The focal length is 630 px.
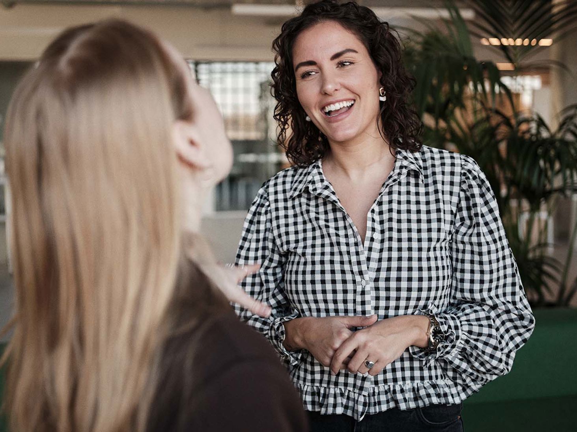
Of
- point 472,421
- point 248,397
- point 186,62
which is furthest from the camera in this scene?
point 472,421

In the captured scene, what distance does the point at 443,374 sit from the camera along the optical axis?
1.30m

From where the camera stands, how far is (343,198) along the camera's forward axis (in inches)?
55.1

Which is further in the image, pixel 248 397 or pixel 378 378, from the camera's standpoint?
pixel 378 378

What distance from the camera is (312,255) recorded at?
1335mm

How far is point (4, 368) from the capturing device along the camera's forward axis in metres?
1.59

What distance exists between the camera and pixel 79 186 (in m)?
0.62

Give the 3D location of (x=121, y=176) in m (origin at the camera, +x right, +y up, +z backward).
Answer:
(-0.16, 0.04, -0.62)

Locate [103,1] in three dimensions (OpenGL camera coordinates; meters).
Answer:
(-2.68, 3.12, -9.19)

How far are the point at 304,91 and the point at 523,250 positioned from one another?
206 centimetres

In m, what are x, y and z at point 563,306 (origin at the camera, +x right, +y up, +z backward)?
(1.44, -0.47, -3.31)

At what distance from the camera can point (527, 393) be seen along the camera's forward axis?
2.00m

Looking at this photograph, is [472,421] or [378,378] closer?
[378,378]

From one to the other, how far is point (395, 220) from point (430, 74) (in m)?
1.50

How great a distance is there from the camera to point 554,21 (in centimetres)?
284

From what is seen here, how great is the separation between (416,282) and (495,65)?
181 cm

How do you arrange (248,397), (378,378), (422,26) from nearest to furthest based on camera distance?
(248,397) < (378,378) < (422,26)

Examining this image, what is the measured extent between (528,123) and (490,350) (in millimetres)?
2206

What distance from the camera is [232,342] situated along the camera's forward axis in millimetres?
614

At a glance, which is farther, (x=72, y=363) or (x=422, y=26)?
(x=422, y=26)

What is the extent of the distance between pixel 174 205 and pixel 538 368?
1.69 meters

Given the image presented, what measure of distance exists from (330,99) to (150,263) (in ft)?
2.70

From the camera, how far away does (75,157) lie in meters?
0.62
